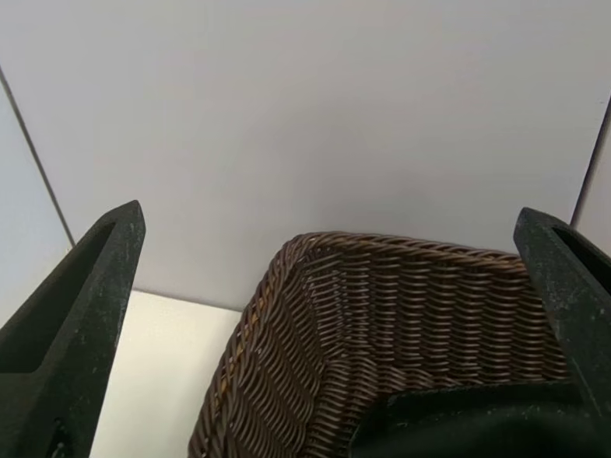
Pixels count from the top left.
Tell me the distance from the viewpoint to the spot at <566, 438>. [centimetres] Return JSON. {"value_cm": 25.6}
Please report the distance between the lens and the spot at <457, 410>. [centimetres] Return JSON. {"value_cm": 28.5}
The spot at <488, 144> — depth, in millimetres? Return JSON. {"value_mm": 289}
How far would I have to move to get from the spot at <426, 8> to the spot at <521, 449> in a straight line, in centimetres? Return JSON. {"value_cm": 23.4}
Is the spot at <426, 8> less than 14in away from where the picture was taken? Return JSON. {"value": true}
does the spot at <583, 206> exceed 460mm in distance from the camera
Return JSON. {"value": false}
